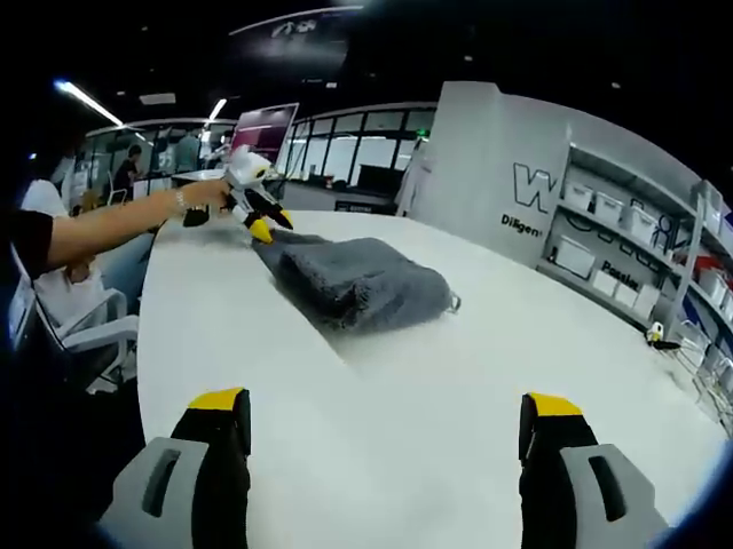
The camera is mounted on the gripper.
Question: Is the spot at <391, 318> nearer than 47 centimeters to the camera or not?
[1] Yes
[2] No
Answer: 1

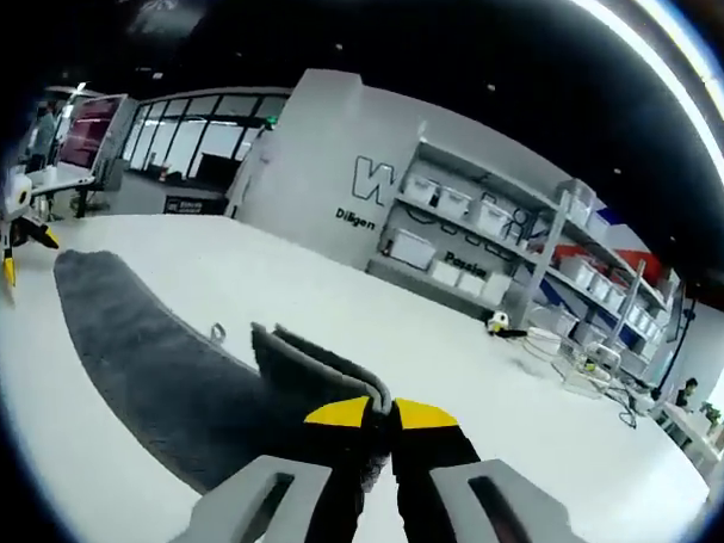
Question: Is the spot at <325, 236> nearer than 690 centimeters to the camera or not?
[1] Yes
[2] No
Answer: 1

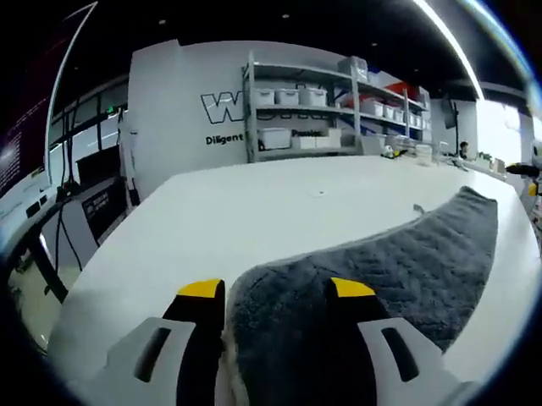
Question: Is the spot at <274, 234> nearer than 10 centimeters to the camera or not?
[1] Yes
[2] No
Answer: 2

